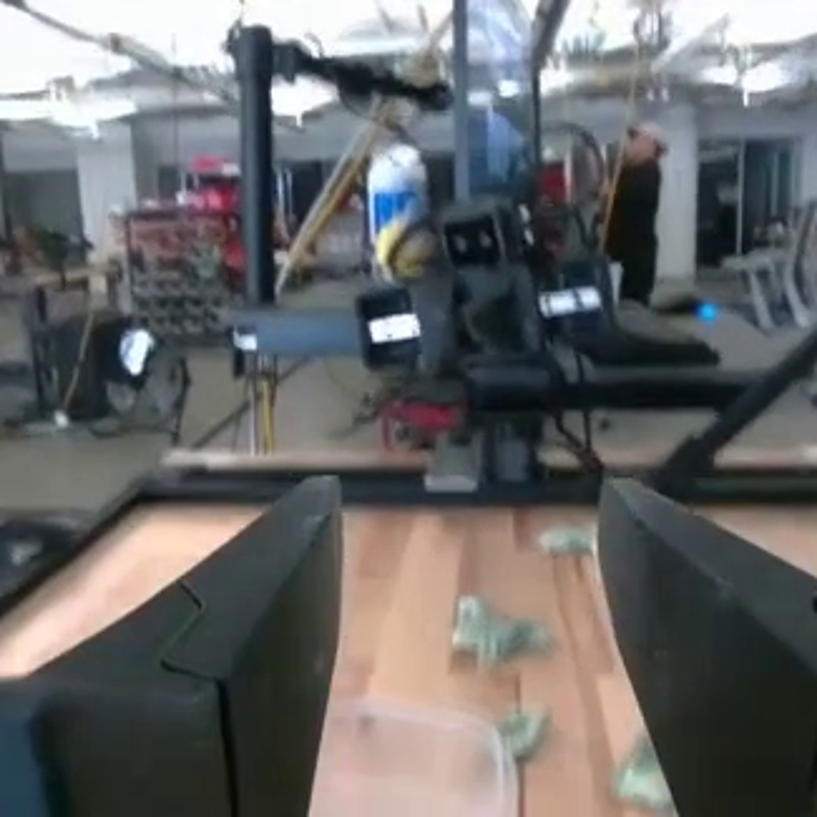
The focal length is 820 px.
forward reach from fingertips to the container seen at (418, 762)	0.14 m
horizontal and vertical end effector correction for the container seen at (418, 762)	left by 0.00 m, then down by 0.19 m
